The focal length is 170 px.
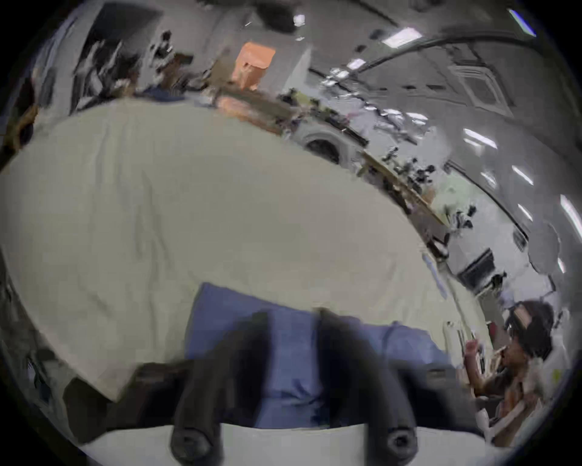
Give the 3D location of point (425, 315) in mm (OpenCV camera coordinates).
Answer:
(412, 251, 386)

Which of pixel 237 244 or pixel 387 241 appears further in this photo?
pixel 387 241

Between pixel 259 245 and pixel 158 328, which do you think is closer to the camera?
pixel 158 328

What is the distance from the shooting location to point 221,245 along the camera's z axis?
0.22 meters

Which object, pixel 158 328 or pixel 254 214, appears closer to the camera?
pixel 158 328

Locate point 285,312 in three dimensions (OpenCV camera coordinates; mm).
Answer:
(-7, 97, 198)

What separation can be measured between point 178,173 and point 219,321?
0.27 metres

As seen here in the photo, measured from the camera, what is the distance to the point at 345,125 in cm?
117.2

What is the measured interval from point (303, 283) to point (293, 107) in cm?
143.1

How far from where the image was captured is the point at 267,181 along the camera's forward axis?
40.4 cm

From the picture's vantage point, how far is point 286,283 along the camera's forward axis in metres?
0.24

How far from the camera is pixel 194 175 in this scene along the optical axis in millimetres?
283

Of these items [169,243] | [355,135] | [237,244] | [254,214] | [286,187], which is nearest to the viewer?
[169,243]

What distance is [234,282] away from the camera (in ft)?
0.65

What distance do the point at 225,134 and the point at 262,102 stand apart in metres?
1.07

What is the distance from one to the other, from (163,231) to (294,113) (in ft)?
4.86

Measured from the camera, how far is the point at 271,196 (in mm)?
368

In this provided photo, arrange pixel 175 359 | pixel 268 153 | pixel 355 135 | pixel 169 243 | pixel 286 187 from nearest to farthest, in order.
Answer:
pixel 175 359 → pixel 169 243 → pixel 286 187 → pixel 268 153 → pixel 355 135

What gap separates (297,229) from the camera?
0.34 m

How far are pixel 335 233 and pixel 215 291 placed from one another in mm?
303

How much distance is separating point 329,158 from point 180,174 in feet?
4.56

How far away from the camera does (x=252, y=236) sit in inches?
10.37

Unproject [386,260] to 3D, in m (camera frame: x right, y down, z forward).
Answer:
(0.286, 0.079, 0.464)
